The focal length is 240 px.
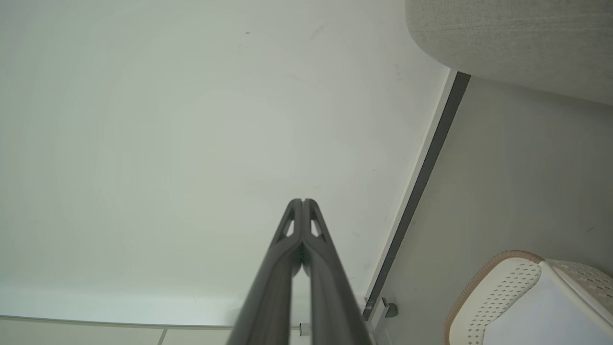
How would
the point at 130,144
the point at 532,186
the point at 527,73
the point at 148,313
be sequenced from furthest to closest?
the point at 148,313 > the point at 130,144 > the point at 532,186 > the point at 527,73

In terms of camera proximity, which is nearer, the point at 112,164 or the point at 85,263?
the point at 112,164

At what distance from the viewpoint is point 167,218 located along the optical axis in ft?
2.633

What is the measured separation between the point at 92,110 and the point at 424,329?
1.193 meters

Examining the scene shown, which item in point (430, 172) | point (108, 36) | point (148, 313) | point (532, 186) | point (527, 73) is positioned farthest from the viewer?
point (148, 313)

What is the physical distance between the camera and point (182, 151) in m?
0.681

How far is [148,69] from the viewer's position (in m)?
0.562

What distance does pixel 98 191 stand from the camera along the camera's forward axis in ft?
2.390

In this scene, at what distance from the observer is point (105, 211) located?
2.517 feet

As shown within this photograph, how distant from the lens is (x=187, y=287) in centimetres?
100.2

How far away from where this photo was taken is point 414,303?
0.832 meters

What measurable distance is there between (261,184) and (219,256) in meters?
0.372

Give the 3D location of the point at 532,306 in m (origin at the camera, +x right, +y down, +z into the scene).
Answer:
(0.400, 0.205, 0.390)

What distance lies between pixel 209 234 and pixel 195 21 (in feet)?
2.118

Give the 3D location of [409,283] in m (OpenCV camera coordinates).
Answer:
(0.390, 0.349, 0.874)

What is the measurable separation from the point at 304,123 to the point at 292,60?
0.528 feet

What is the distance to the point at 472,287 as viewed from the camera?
0.417 m

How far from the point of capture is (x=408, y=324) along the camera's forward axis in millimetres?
863

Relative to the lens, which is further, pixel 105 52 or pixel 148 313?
pixel 148 313

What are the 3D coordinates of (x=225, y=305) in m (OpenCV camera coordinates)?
(-0.375, 0.539, 1.088)

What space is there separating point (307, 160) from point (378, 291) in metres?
0.750

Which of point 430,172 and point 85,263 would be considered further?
point 85,263

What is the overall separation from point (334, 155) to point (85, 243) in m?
0.958
